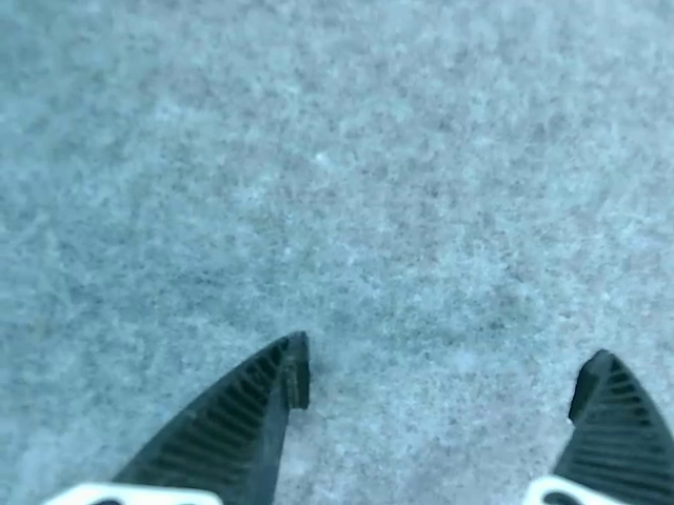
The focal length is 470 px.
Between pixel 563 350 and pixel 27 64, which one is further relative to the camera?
pixel 563 350

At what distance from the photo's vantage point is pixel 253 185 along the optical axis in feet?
0.38

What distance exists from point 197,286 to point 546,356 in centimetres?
9.3

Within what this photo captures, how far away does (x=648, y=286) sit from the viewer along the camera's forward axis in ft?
0.44

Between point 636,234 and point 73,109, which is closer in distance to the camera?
point 73,109

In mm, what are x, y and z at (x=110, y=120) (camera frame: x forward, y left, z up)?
(112, 56, 31)

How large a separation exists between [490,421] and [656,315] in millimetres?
56

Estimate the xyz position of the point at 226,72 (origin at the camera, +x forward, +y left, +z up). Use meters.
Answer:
(0.114, 0.029, 0.044)

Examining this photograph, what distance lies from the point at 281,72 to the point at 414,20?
3.6 cm

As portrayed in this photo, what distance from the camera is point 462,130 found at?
124mm

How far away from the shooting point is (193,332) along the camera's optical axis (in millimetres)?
117

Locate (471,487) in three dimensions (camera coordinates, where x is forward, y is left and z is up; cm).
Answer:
(12.8, -3.3, -6.3)

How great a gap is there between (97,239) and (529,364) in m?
0.11

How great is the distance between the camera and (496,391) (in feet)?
0.42

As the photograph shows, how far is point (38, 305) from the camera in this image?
4.40 inches

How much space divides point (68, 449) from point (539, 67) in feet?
0.50

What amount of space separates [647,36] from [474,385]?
4.22 inches

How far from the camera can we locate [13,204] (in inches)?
4.32

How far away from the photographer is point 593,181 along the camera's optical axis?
129 mm

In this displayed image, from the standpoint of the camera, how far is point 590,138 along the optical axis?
12.9cm
